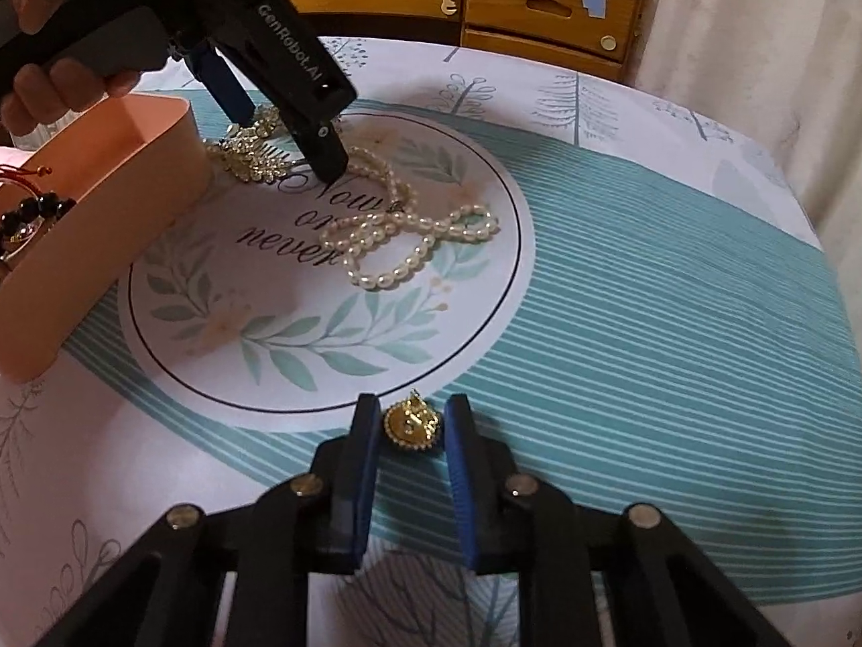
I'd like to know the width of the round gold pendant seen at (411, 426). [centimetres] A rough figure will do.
2 centimetres
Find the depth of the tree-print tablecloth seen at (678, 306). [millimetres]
156 millimetres
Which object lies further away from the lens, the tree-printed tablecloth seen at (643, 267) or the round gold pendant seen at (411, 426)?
The tree-printed tablecloth
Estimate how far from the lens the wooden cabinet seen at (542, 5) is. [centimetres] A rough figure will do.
61 centimetres
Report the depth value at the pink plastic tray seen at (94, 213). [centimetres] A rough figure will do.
14 centimetres
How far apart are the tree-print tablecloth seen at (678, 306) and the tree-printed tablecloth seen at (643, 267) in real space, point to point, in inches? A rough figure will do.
1 inch
